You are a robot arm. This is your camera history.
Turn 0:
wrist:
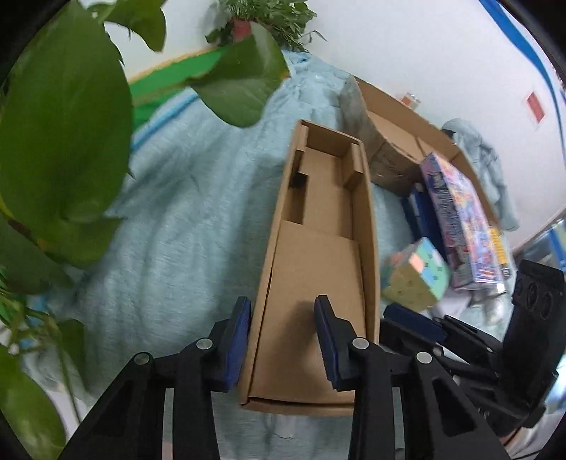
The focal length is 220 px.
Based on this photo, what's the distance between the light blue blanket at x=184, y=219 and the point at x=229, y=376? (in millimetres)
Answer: Approximately 155 mm.
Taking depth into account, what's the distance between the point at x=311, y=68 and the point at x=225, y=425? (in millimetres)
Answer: Approximately 994 mm.
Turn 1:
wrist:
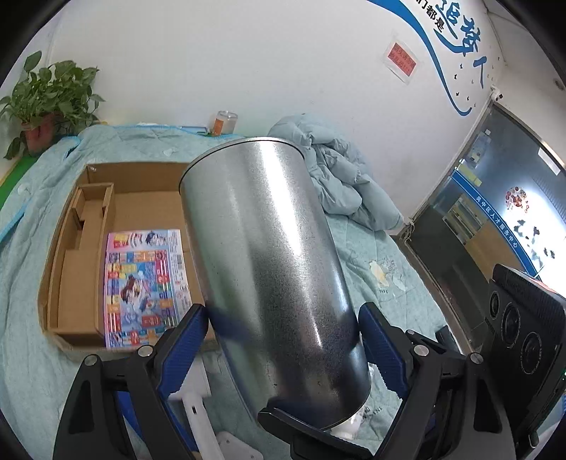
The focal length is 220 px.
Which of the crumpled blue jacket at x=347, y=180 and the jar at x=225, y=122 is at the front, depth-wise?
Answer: Should be the crumpled blue jacket.
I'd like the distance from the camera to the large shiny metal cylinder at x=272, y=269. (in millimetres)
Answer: The depth is 100 mm.
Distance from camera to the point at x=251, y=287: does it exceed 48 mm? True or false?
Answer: true
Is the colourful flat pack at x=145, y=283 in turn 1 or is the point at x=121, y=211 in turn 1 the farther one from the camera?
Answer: The point at x=121, y=211 in turn 1 is farther.
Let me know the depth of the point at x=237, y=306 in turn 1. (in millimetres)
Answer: Depth: 102 mm.
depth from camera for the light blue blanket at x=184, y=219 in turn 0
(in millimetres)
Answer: The light blue blanket at x=184, y=219 in turn 0 sits about 184 mm away.
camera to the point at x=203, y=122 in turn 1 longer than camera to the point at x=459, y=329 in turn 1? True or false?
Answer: false
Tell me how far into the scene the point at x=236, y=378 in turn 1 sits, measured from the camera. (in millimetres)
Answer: Maybe 106 mm.
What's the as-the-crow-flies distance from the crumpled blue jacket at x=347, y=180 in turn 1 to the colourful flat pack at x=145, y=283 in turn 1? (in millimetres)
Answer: My estimate is 608 mm.
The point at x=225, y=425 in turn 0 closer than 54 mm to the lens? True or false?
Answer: false
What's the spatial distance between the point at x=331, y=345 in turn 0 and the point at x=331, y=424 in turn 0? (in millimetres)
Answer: It comes to 137 mm.
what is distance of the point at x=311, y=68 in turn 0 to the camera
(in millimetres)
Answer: Depth: 642 mm.
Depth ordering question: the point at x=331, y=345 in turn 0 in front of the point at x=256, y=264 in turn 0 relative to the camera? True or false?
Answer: true
